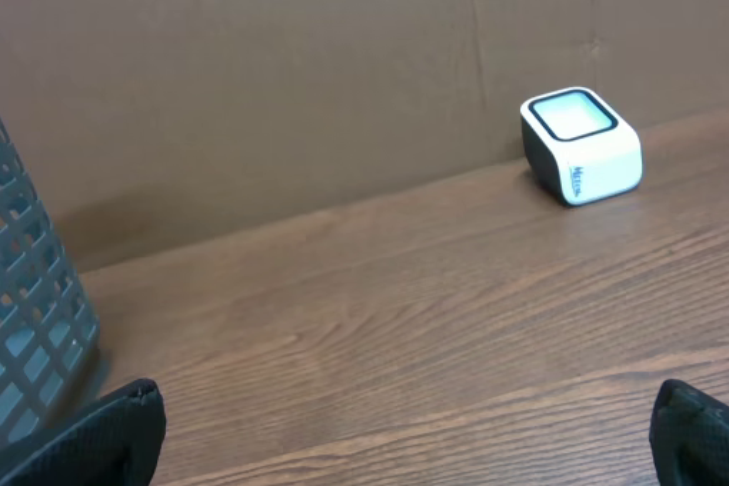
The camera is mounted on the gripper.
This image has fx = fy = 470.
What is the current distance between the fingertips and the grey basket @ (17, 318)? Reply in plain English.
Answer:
The grey basket @ (17, 318) sits 34 centimeters from the gripper's fingertips.
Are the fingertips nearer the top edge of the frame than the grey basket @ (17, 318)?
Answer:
No.
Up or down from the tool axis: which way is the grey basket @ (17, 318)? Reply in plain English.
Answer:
For pointing at the grey basket @ (17, 318), the required vertical shift in the tool frame is down.
